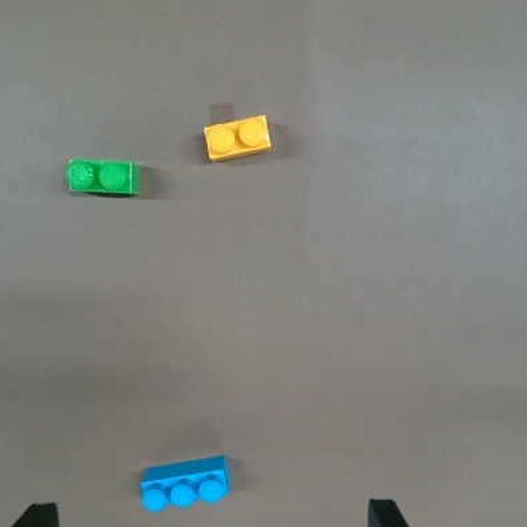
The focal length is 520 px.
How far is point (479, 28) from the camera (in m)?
0.529
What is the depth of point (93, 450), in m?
0.622
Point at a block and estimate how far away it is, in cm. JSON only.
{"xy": [181, 483], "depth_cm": 58.7}
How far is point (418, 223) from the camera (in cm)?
56.8
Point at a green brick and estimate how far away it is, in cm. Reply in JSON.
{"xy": [90, 175], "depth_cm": 51.3}
